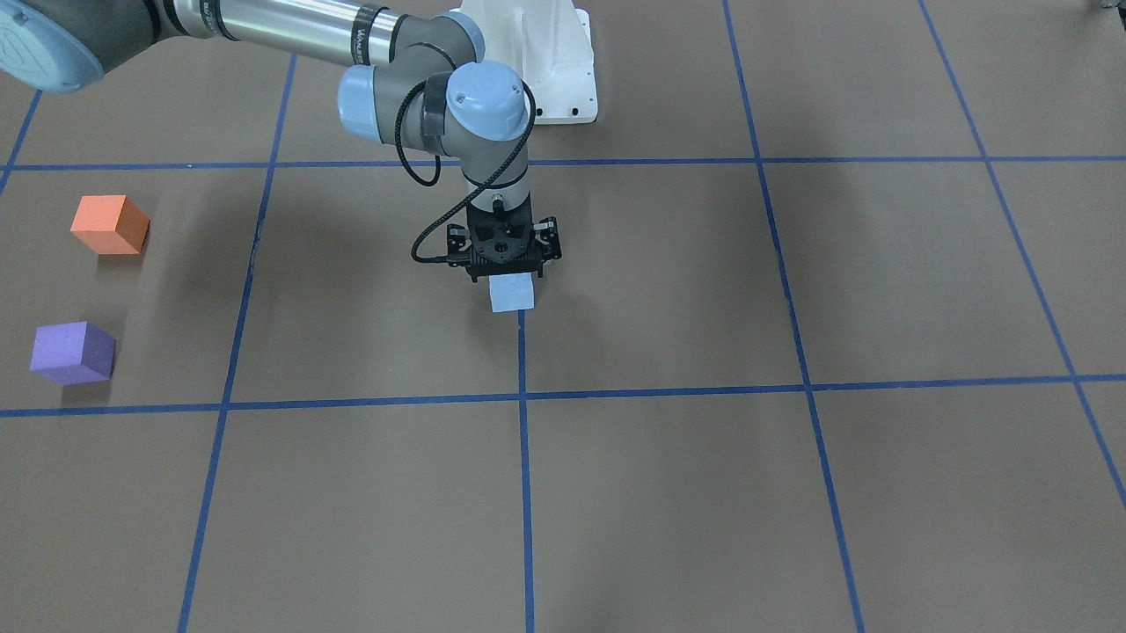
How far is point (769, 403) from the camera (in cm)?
84.8
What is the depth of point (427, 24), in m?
0.696
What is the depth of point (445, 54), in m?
0.675
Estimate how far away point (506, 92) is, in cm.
58.0
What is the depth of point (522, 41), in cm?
94.3
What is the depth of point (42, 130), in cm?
96.9
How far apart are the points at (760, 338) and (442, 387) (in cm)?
46.2
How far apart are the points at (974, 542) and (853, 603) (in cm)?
18.6
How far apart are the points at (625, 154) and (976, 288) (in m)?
0.588
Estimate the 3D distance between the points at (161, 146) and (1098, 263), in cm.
150.9
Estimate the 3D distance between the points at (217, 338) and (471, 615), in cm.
51.1
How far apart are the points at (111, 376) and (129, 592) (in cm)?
28.1
